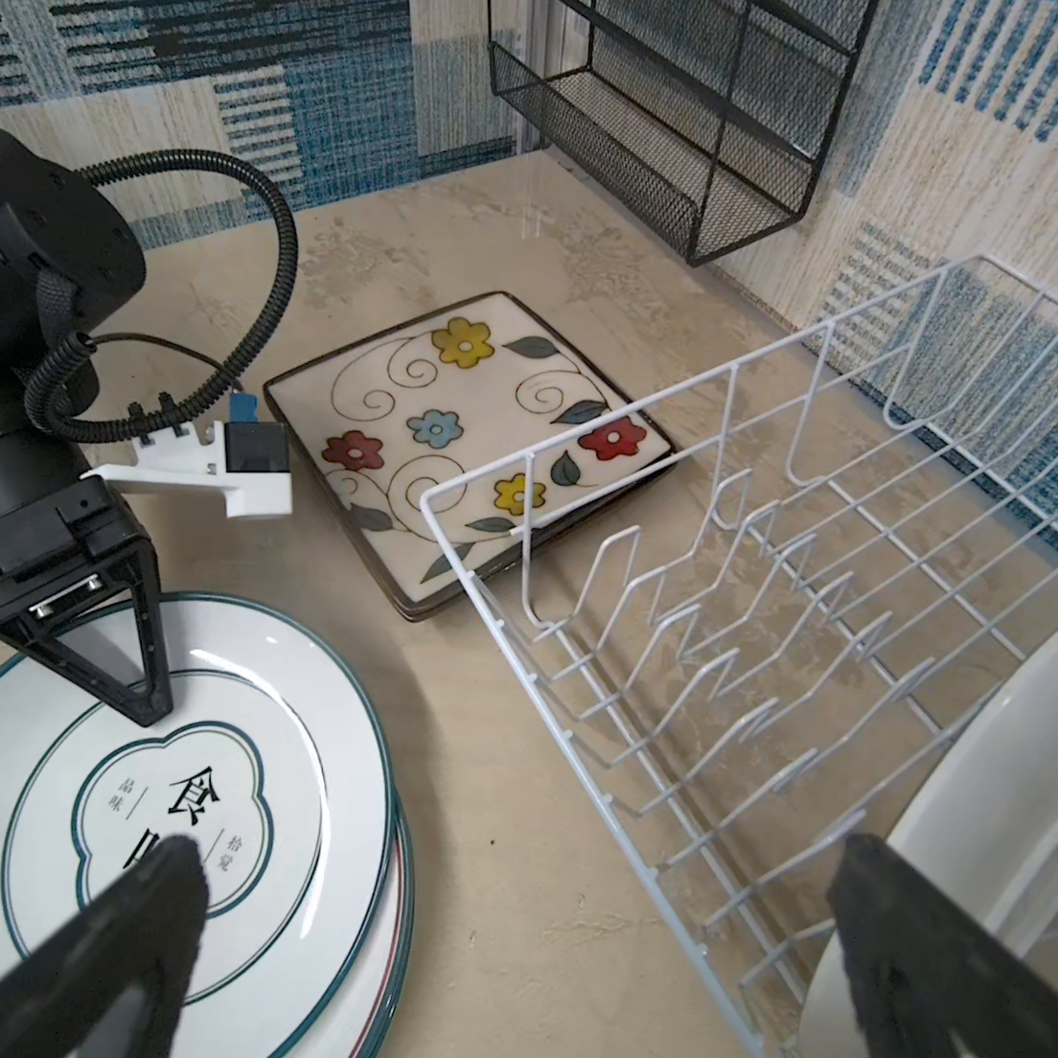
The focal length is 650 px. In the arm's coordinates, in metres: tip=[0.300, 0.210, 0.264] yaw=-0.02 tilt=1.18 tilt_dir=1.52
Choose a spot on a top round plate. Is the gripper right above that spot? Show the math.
Top round plate: at (48, 790)
Where the gripper would land: (482, 1043)
Offset right in the image: about -0.214 m
Offset up in the image: about 0.085 m
Image right, in the arm's axes = (cos(yaw), sin(yaw)) = (cos(-0.02), sin(-0.02)) = (1.000, -0.020)
Image up, in the arm's axes = (-sin(yaw), cos(yaw)) = (0.020, 1.000)
Move = offset right * image right + offset up * image up = -0.214 * (1.000, -0.020) + 0.085 * (0.020, 1.000) = (-0.212, 0.089) m
Target = tip + move = (0.300, 0.210) + (-0.212, 0.089) = (0.088, 0.299) m
Distance to move = sqrt((-0.212)^2 + 0.089^2) = 0.230 m
Lined up (within 0.02 m)? 0.230 >= 0.02, so no
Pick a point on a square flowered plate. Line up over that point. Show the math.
Square flowered plate: at (431, 398)
Where the gripper would land: (482, 1043)
Offset right in the image: about -0.055 m
Offset up in the image: about 0.347 m
Image right, in the arm's axes = (cos(yaw), sin(yaw)) = (cos(-0.02), sin(-0.02)) = (1.000, -0.020)
Image up, in the arm's axes = (-sin(yaw), cos(yaw)) = (0.020, 1.000)
Move = offset right * image right + offset up * image up = -0.055 * (1.000, -0.020) + 0.347 * (0.020, 1.000) = (-0.048, 0.348) m
Target = tip + move = (0.300, 0.210) + (-0.048, 0.348) = (0.252, 0.558) m
Distance to move = sqrt((-0.048)^2 + 0.348^2) = 0.351 m
Lined up before moving (within 0.02 m)? 0.351 >= 0.02, so no
